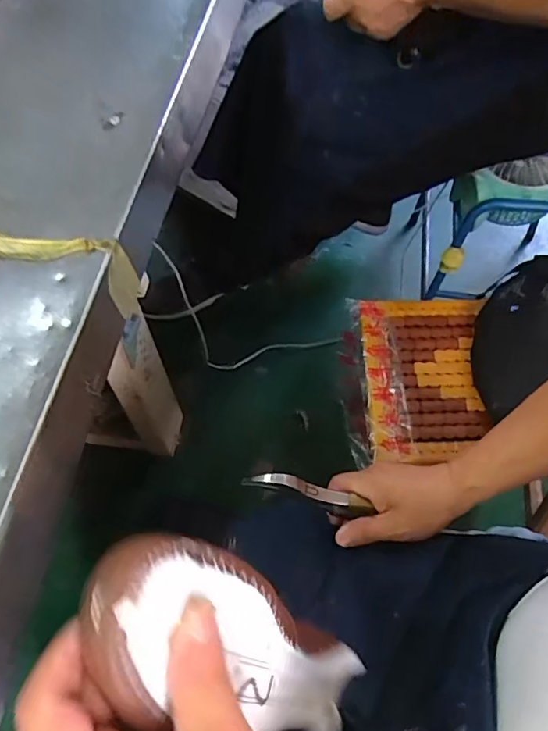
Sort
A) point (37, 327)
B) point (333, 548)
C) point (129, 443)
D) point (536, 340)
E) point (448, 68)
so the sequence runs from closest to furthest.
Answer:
point (37, 327) < point (333, 548) < point (536, 340) < point (448, 68) < point (129, 443)

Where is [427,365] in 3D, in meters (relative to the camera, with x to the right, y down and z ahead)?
(0.192, 0.005, 0.644)

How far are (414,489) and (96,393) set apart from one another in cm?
27.0

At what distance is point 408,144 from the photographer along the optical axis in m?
0.800

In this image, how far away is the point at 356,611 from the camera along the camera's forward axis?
0.413m

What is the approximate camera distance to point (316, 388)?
1107 mm

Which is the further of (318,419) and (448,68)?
(318,419)

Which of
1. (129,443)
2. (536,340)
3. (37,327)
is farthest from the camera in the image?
(129,443)

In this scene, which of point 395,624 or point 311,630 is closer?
point 311,630

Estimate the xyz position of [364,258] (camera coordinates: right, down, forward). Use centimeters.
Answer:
(21.8, -23.7, 128.1)

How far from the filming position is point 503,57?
0.707 metres

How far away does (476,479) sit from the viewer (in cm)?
42.0

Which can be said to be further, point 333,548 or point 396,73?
point 396,73

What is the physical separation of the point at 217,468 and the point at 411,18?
76.8cm

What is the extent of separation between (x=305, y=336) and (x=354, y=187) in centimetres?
41.2

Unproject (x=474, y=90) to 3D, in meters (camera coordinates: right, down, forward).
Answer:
(0.267, -0.351, 0.740)

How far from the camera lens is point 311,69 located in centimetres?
79.2

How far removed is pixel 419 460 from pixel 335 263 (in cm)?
79.1

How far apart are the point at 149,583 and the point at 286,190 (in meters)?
0.802

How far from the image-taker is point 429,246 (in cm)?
118.8

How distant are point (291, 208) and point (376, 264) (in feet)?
1.279

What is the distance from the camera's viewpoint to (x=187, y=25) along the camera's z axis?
633mm

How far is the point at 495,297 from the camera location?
66.9 centimetres
